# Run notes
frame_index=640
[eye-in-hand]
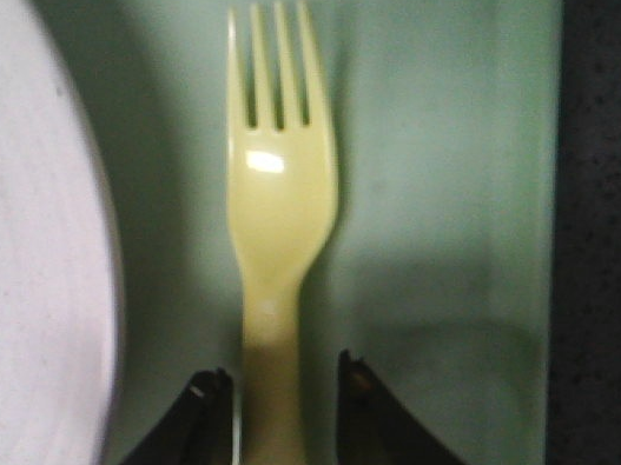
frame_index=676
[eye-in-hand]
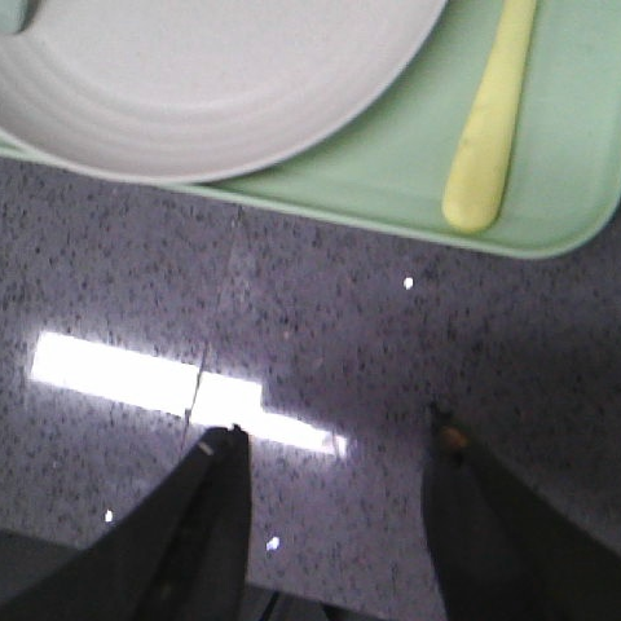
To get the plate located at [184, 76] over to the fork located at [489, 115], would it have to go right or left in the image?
right
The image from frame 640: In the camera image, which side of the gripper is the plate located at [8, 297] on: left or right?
left
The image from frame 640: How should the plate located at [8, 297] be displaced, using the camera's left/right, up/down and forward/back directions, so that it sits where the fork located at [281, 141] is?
right: 6.7 cm, up: 3.5 cm, back: 2.0 cm
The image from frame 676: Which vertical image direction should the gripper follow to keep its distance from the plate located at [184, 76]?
down
